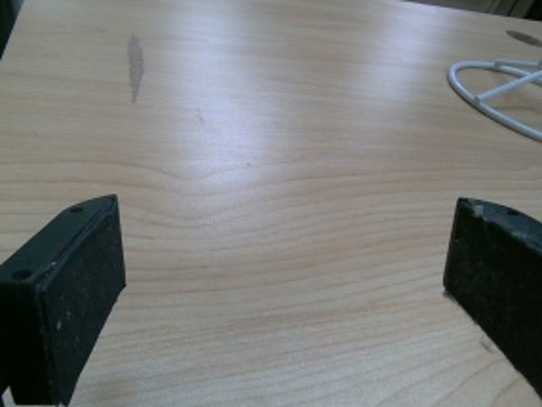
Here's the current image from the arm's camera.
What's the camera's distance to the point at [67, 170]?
17.2 centimeters.

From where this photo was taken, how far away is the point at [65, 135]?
18.8 centimeters.

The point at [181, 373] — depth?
12.1 centimeters.

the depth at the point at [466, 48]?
43.4 centimeters.

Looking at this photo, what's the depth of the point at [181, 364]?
12.4 centimeters.

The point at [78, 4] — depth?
30.2 centimeters.

